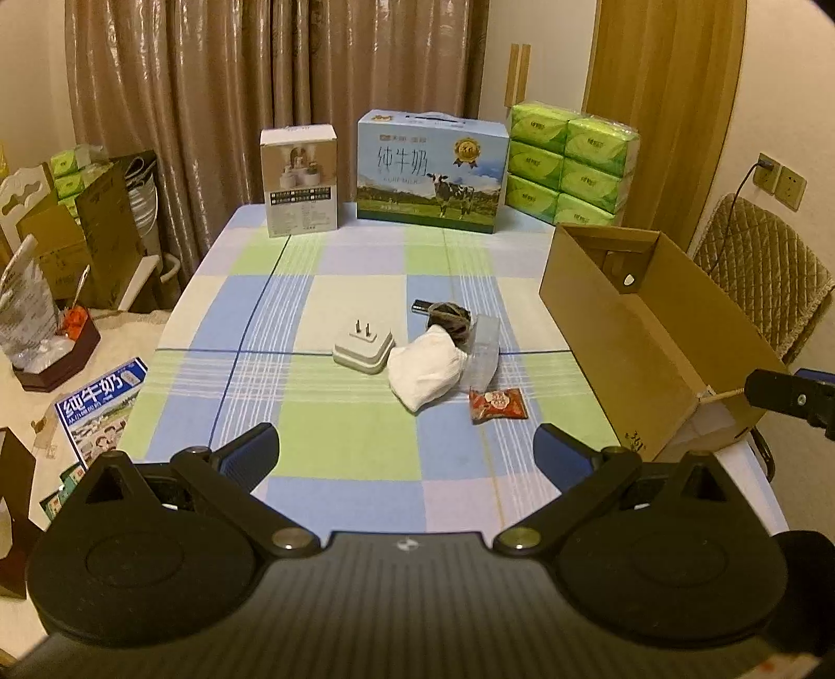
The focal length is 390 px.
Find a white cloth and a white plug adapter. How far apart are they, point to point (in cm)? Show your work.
White cloth: pixel (424, 369), depth ≈ 41.7 cm
White plug adapter: pixel (364, 347), depth ≈ 45.0 cm
Gap in the image plane ≈ 7.2 cm
Depth gap = 45.0 - 41.7 = 3.3 cm
Total distance = √(gap in the image plane² + depth gap²) = √(7.2² + 3.3²) = 7.9 cm
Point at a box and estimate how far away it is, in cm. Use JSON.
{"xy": [679, 340], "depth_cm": 50.8}
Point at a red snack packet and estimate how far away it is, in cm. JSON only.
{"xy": [491, 404], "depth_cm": 40.7}
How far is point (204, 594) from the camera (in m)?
0.04
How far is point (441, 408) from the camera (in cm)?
42.2
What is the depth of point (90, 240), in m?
0.83
